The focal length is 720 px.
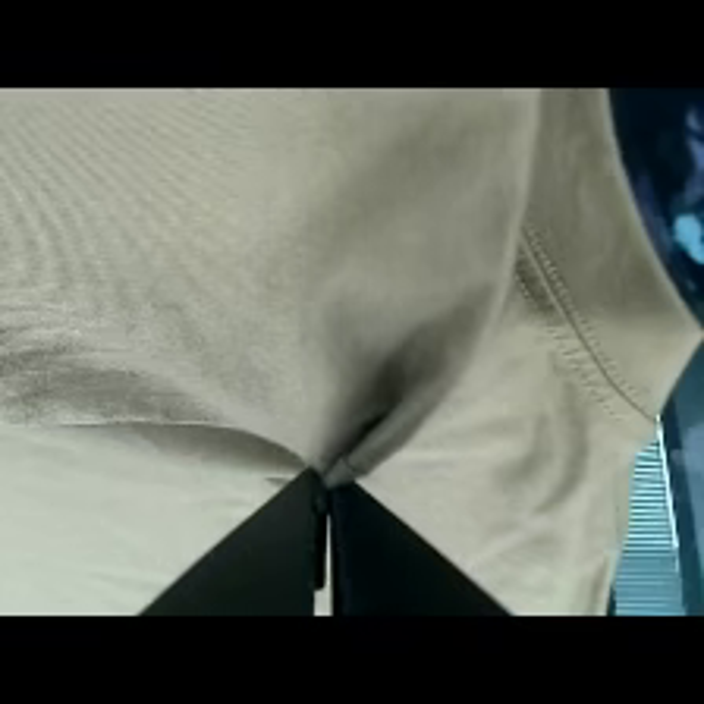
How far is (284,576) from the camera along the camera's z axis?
5.07 inches

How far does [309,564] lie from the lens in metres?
0.154

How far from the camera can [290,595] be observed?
131 mm

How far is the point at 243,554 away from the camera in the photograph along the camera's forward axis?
5.38 inches

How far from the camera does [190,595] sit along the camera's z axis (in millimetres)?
128

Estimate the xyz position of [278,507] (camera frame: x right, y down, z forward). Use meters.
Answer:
(-0.006, 0.026, 0.162)

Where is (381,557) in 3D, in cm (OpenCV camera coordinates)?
(1.4, 3.2, 13.7)

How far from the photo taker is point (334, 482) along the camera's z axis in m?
0.182

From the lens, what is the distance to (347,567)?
0.502 ft

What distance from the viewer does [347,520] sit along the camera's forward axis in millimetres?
159

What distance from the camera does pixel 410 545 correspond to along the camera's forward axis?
14.3 cm

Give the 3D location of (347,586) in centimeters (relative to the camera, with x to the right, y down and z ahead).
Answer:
(0.9, 4.2, 15.4)
